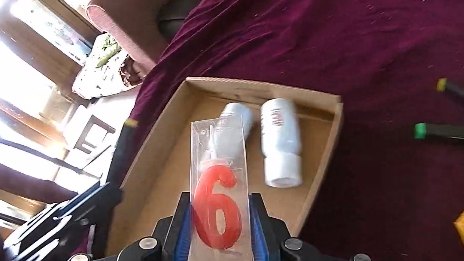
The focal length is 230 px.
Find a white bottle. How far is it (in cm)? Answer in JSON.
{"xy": [281, 144], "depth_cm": 18.0}
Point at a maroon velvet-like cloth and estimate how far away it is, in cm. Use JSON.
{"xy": [375, 43], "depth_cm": 20.1}
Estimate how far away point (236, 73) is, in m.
0.294
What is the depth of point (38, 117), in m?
2.219
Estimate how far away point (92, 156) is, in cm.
99.3
